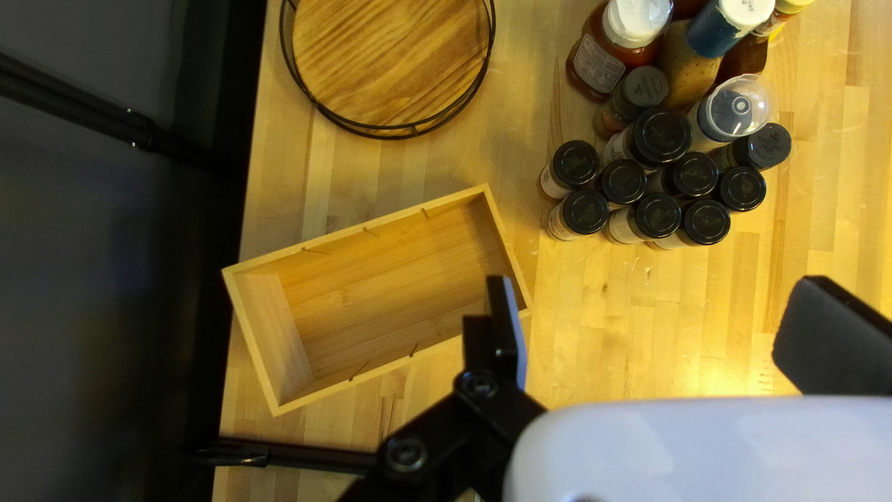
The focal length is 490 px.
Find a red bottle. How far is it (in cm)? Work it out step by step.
Position in the image: (618, 44)
Opposite edges: (583, 26), (652, 60)
Apparent span = √((652 - 583)² + (60 - 26)²) = 77 px
Actual span ≈ 7.5 cm
Depth = focal length × actual span / apparent span = 490 × 7.5 / 77 = 47.7 cm
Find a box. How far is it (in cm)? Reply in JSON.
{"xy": [357, 297], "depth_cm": 57.2}
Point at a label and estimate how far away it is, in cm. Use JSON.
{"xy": [599, 69], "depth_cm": 49.7}
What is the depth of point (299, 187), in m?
0.588
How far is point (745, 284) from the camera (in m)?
0.567
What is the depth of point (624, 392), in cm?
56.7
